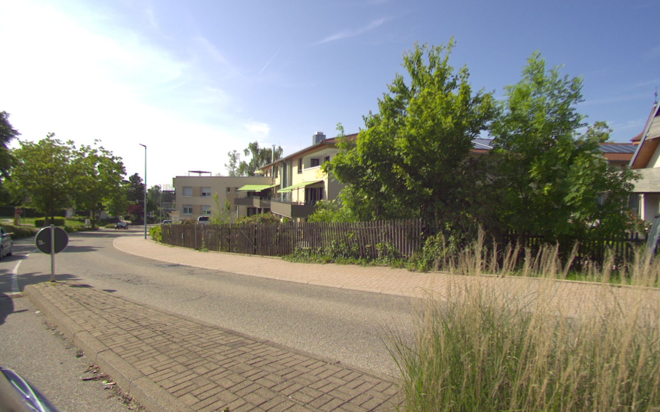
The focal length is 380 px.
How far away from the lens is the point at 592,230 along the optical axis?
8.91 m

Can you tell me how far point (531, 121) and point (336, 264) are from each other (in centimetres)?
615

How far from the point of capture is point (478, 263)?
360 inches

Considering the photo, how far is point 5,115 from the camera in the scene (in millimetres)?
52974

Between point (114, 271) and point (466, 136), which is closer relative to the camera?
point (466, 136)

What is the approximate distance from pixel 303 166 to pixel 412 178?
29.3m

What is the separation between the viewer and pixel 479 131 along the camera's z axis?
8877 mm

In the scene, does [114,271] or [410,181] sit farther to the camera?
[114,271]

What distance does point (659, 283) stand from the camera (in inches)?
255

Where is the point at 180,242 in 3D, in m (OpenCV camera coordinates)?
(-8.05, 1.94, 20.51)

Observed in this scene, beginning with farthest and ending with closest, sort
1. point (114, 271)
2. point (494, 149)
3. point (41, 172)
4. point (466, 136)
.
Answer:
point (41, 172) > point (114, 271) > point (494, 149) > point (466, 136)

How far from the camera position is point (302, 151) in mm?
35541

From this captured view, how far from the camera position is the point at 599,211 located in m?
7.69

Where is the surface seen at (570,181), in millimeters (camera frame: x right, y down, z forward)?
(5055, -500, 7870)

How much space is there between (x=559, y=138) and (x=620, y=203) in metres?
1.83

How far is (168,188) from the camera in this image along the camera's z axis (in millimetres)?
66029

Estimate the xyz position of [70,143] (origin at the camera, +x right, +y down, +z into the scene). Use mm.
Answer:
(-31039, -7305, 45655)

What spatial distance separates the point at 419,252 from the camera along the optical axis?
9.50 meters

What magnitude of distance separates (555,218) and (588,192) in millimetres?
1112

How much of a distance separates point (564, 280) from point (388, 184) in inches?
171

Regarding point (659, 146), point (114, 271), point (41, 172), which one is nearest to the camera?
point (114, 271)

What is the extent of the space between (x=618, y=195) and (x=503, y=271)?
284 cm

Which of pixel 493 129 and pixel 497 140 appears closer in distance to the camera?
pixel 497 140
